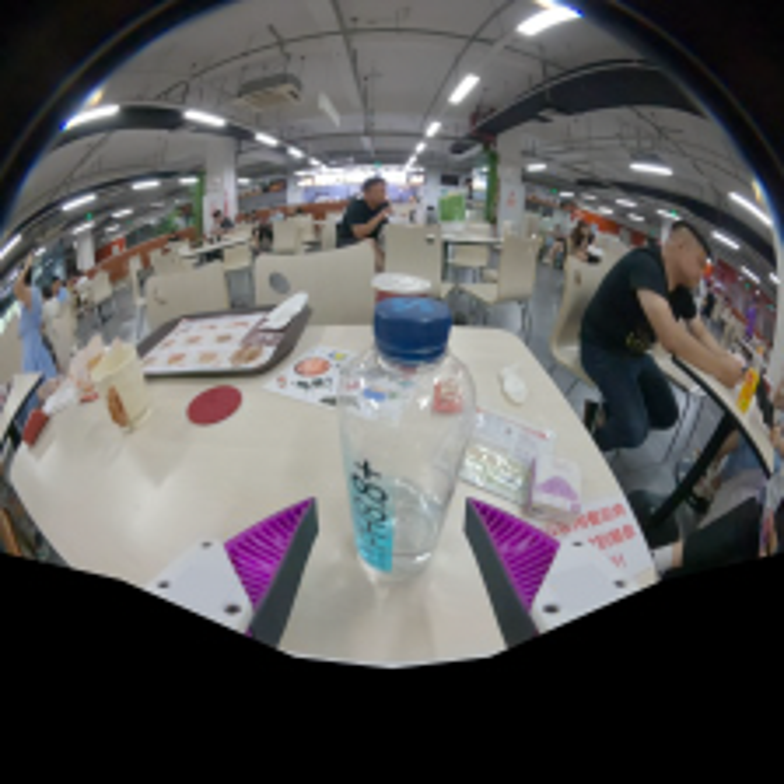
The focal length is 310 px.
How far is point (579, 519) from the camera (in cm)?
25.1
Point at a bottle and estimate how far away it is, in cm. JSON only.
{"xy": [400, 428], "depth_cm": 12.2}
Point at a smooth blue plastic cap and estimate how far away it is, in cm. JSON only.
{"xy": [414, 327], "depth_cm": 11.5}
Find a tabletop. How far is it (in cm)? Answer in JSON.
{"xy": [211, 474], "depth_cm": 28.9}
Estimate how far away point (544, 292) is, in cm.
401.2
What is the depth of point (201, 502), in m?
0.257
